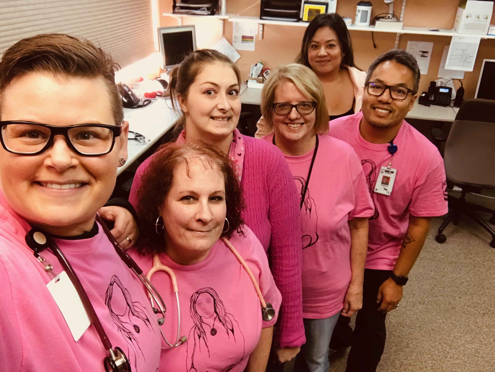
> Next: overall length of the retractable badge reel at x=387, y=173. In m, please. Number only.
0.15
> Next: overall length of the photo id badge at x=69, y=304. In m, please. Number only.
0.10
> Next: overall length of the black-framed eyeglasses at x=391, y=88. In m, please. Number only.
0.12
> What's the camera depth reading for the stethoscope at x=163, y=267, in m? Number only.
1.02
> Would a 0.1 metres slot accommodate the retractable badge reel at x=387, y=173 widthwise?
yep
